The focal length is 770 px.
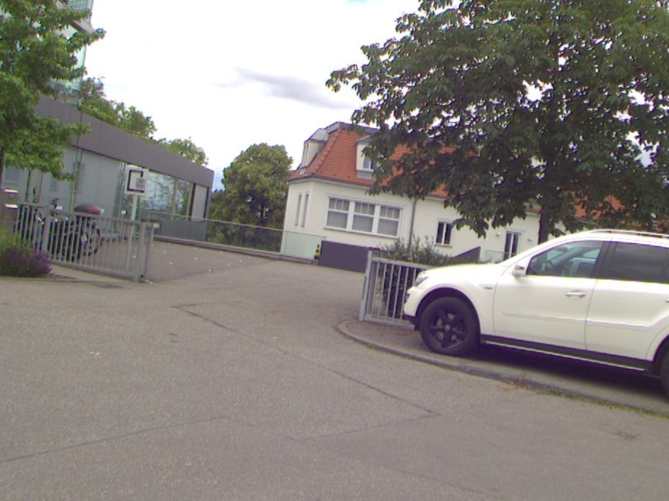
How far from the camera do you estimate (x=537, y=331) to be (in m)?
9.17

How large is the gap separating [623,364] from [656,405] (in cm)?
55

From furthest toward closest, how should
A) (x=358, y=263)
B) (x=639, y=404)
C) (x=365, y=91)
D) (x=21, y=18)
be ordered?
1. (x=358, y=263)
2. (x=365, y=91)
3. (x=21, y=18)
4. (x=639, y=404)

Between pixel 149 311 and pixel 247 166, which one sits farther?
pixel 247 166

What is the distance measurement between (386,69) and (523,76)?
2530 mm

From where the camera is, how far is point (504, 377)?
8.66 m

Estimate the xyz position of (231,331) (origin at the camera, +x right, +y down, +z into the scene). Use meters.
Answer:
(-1.33, 1.01, 10.14)

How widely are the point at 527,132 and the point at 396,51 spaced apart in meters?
2.41

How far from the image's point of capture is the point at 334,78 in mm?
14526

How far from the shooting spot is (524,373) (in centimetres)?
869

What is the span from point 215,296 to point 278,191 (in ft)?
183

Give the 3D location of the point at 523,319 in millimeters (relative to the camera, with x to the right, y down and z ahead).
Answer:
(2274, 787, 9271)

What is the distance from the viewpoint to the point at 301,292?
17499 millimetres

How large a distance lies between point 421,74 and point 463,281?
5716mm

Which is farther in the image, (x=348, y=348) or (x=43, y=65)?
(x=43, y=65)

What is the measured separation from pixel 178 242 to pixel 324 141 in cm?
1367

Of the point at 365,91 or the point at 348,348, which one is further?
the point at 365,91

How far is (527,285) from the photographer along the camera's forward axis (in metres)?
9.28

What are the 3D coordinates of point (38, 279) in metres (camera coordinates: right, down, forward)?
(-4.87, 0.45, 12.81)

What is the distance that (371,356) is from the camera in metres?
9.41

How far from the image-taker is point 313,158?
42.5m

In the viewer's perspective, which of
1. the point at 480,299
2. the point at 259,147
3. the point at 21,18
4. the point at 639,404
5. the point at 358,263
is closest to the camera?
the point at 639,404

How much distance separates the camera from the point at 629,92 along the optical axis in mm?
12626
